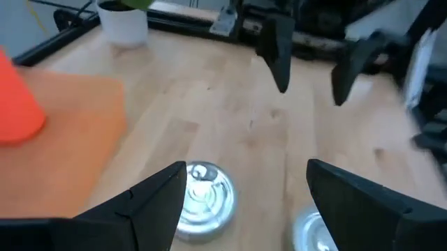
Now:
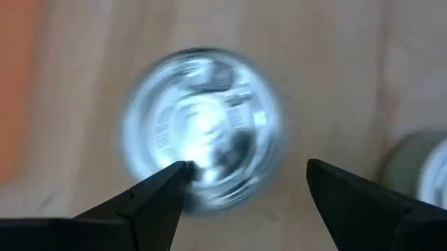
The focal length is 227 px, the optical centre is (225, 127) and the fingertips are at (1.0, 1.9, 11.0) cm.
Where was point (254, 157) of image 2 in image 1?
[223, 213]
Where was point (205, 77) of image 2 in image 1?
[203, 174]
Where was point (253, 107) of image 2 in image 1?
[223, 188]
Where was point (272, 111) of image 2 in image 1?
[232, 195]
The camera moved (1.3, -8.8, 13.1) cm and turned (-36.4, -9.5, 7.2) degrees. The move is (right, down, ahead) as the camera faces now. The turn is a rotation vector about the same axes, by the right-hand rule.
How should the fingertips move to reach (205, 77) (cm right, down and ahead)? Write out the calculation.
Same point in image 1: (203, 174)
Lens distortion: small
Without the rotation = (203, 174) rotated by (36.4, 9.5, -7.2) degrees = (238, 23)
Disparity in y = 23 - 77 = -54 px
Pixels from centre = 23 - 127 = -104 px
Depth = (focal length * move down - pixels from centre * move ahead) / disparity = (227 * (-8.8) - (-104) * 13.1) / (-54) = (-1997.6 - (-1362.4)) / (-54) = -635.2 / (-54) = 11.8 cm
Right of the camera = (x - centre x) * depth / focal length = (205 - 225) * 11.8 / 227 = -1.0 cm
Down from the camera = (y - centre y) * depth / focal length = (77 - 127) * 11.8 / 227 = -2.6 cm
From the fingertips = (right, down, depth) - fingertips = (-1.0, -2.6, 11.8) - (1.0, 1.9, 11.0) = (-2.0, -4.5, 0.8) cm
Between the fingers? no
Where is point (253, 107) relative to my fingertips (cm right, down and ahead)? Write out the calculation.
Same point in image 1: (223, 188)
Lens distortion: small
Without the rotation = (223, 188) rotated by (36.4, 9.5, -7.2) degrees = (261, 35)
Disparity in y = 35 - 107 = -72 px
Pixels from centre = 35 - 127 = -92 px
Depth = (focal length * move down - pixels from centre * move ahead) / disparity = (227 * (-8.8) - (-92) * 13.1) / (-72) = (-1997.6 - (-1205.2)) / (-72) = -792.4 / (-72) = 11.0 cm
Right of the camera = (x - centre x) * depth / focal length = (253 - 225) * 11.0 / 227 = 1.4 cm
Down from the camera = (y - centre y) * depth / focal length = (107 - 127) * 11.0 / 227 = -1.0 cm
From the fingertips = (right, down, depth) - fingertips = (1.4, -1.0, 11.0) - (1.0, 1.9, 11.0) = (0.4, -2.9, 0.0) cm
Between the fingers? no
